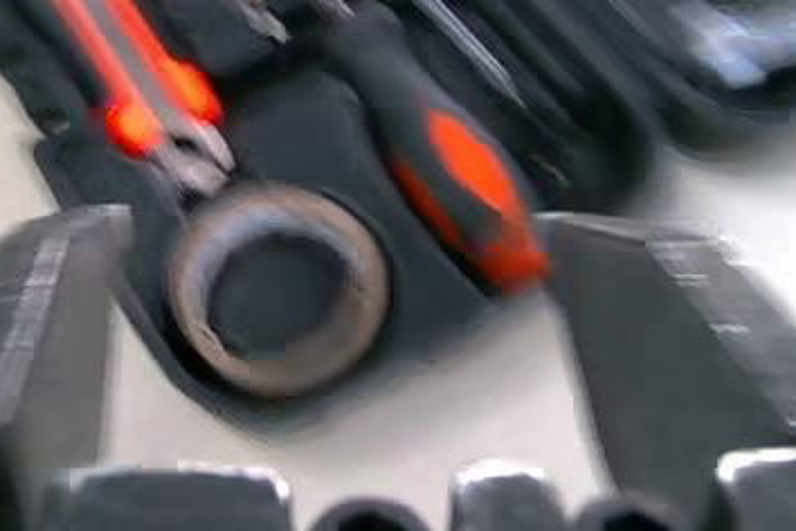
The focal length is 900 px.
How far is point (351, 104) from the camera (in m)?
0.24
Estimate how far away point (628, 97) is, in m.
0.23
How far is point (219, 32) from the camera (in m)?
0.26
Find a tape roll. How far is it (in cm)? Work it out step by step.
Pixel: (248, 217)
Edge pixels: (205, 361), (352, 214)
Span in pixels = √((352 − 205)² + (361 − 214)²) = 208 px
Real span ≈ 5.1 cm
Distance = focal length × real span ÷ span in pixels = 900 × 5.1 ÷ 208 = 22.1 cm
